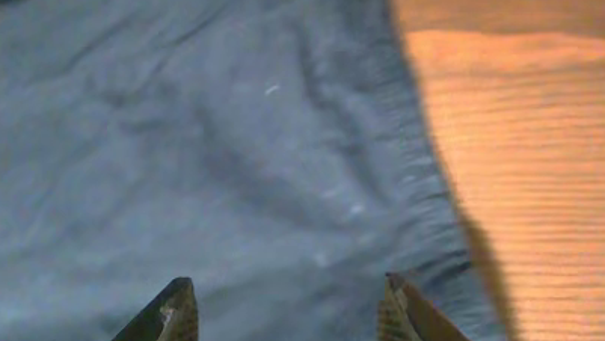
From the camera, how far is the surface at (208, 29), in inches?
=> Roughly 8.9 in.
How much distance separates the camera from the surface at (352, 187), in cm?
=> About 23.3 cm.
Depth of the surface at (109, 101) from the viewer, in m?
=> It's 0.236 m away.
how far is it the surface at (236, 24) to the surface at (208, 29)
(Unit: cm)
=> About 1.3 cm.
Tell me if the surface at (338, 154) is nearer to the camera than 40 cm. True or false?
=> True.
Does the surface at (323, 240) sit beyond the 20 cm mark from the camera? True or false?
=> True.
